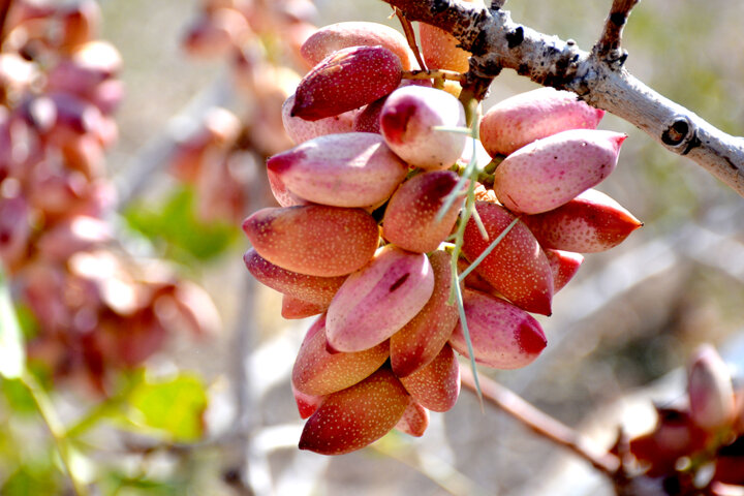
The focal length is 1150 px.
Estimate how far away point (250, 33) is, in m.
0.347
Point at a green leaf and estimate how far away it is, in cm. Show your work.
Pixel: (181, 227)
Edges: (127, 209), (229, 245)
Size in the image = sqrt((229 - 127)^2 + (245 - 209)^2) = 108 px
Real size ≈ 3.8 cm
Depth = focal length * real size / size in the image = 1150 * 3.8 / 108 = 40.5 cm
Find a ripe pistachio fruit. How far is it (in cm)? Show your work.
Pixel: (340, 169)
Edges: (267, 167), (407, 171)
Size in the image = sqrt((407 - 267)^2 + (171 - 167)^2) = 140 px
Real size ≈ 2.1 cm
Depth = focal length * real size / size in the image = 1150 * 2.1 / 140 = 17.2 cm
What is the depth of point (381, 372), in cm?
19.0
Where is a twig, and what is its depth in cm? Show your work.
Pixel: (543, 424)
Edges: (460, 370), (617, 469)
Size in the image = sqrt((617 - 460)^2 + (469 - 370)^2) = 186 px
Real size ≈ 4.4 cm
Depth = focal length * real size / size in the image = 1150 * 4.4 / 186 = 27.2 cm
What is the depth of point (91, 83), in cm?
31.1
